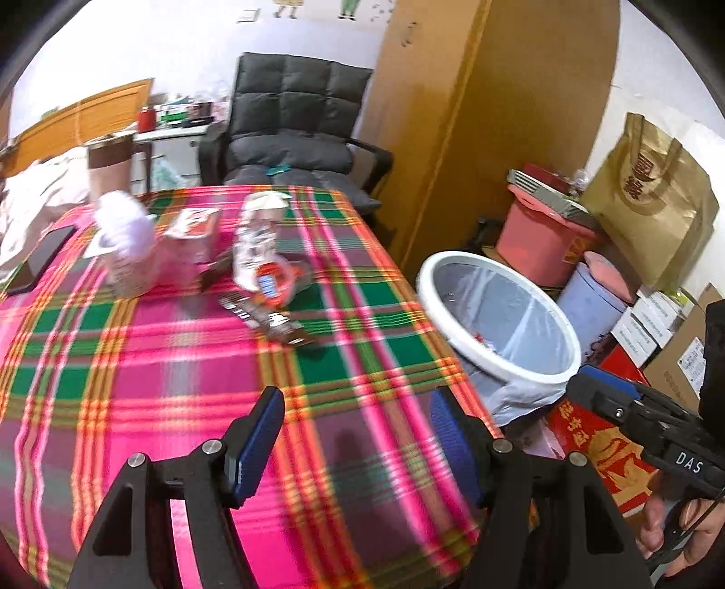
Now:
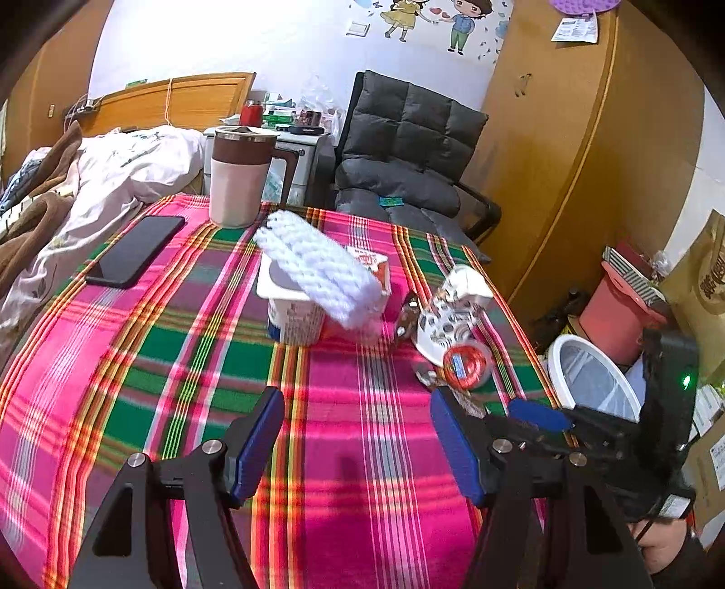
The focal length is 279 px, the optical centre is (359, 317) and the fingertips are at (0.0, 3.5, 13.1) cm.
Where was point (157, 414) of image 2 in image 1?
[37, 369]
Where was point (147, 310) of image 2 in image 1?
[41, 300]
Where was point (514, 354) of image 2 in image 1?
[362, 273]
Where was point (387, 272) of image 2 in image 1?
[212, 221]
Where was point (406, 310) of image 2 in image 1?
[228, 249]
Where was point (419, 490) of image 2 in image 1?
[208, 403]
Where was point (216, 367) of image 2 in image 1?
[75, 327]
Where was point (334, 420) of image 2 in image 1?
[143, 349]
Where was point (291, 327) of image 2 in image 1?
[119, 281]
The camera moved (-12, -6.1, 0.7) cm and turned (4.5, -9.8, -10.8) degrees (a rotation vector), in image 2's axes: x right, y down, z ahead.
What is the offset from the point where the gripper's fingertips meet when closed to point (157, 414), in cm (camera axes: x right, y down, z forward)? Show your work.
In image 1: (37, 369)
Lens distortion: too large to triangulate
Estimated depth ~ 14.3 cm
Right of the camera ~ -13.6 cm
Down from the camera ~ 6.6 cm
Offset = (right, down, depth) - fingertips = (-13.6, 6.6, 14.3) - (0.0, 3.5, 13.1) = (-13.6, 3.1, 1.2) cm
Between the fingers? no
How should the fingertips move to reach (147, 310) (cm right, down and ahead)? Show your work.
In image 1: (41, 300)
Lens distortion: too large to triangulate
Estimated depth ~ 20.1 cm
Right of the camera ~ -19.5 cm
Down from the camera ~ -0.6 cm
Offset = (right, down, depth) - fingertips = (-19.5, -0.6, 20.1) - (0.0, 3.5, 13.1) = (-19.5, -4.1, 7.0) cm
Between the fingers? no
